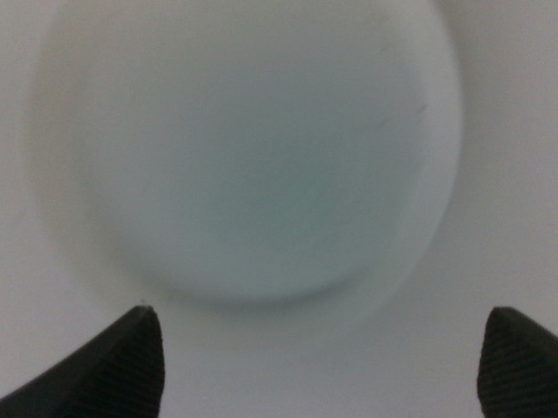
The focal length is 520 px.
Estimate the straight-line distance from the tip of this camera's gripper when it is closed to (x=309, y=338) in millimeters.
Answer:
122

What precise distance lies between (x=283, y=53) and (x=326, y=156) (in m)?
0.05

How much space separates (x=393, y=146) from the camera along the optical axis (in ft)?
0.75

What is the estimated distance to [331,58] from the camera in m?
0.23

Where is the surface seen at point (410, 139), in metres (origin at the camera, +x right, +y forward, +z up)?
(0.057, 0.227, 0.030)

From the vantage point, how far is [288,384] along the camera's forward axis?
0.789 feet

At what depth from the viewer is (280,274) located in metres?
0.23

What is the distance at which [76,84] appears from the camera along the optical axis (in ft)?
0.75

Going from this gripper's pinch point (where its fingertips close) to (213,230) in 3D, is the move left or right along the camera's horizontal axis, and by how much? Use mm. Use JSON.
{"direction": "left", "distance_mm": 38}

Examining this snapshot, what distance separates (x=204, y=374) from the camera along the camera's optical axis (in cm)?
24.1

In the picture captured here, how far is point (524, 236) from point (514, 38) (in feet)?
0.28

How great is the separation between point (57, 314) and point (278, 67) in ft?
0.48

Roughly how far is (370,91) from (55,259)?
6.17 inches

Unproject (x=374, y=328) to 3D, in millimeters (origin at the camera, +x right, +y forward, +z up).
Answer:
(43, 237, -54)

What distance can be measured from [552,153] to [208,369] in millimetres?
180

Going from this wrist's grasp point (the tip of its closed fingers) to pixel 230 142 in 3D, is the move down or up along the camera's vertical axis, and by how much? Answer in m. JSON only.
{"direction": "up", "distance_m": 0.062}

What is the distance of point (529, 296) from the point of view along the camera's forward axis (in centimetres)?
23.2

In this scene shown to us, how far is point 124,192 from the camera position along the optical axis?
0.763 ft

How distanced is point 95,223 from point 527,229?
190mm

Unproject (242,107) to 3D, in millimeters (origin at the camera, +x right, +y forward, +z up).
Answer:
(-16, 228, 44)

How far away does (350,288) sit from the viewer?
0.23 m

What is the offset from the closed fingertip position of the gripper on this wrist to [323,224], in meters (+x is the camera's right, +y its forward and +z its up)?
(0.011, 0.113, 0.026)
